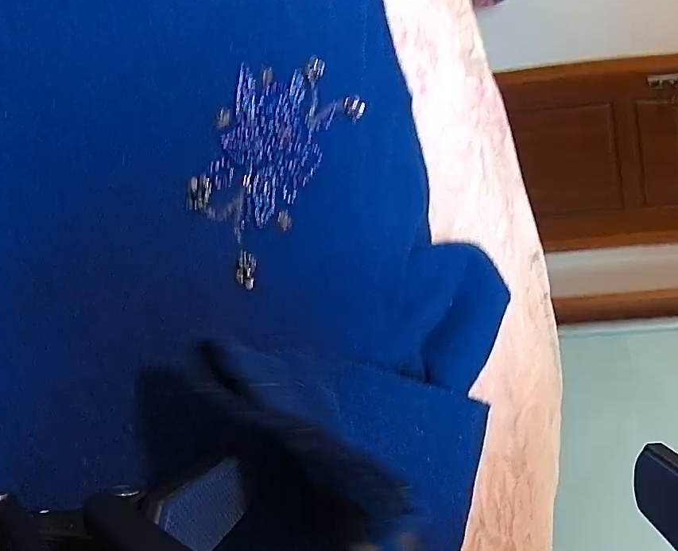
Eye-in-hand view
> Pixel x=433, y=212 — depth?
39.8 centimetres
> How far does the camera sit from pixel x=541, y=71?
209.0 centimetres
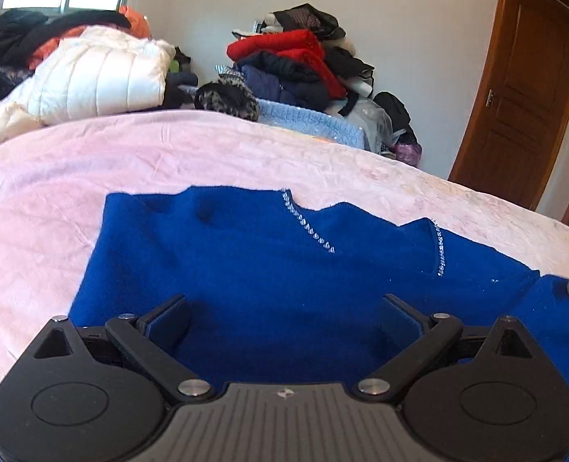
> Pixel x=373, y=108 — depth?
156.4 centimetres
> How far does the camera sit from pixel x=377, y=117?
156.8 centimetres
